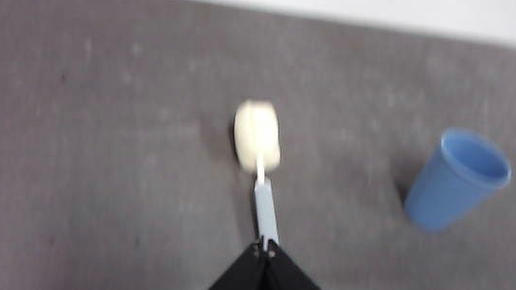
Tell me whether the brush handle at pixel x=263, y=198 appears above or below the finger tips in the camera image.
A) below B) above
B
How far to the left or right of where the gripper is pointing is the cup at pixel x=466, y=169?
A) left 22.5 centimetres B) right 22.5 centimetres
B
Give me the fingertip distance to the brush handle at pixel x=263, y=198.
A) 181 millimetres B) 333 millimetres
B
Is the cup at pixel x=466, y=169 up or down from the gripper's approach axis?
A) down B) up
A
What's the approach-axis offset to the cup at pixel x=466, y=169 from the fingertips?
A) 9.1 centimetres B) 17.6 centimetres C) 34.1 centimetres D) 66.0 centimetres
C
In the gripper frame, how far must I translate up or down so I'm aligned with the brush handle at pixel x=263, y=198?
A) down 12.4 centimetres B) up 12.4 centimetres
A
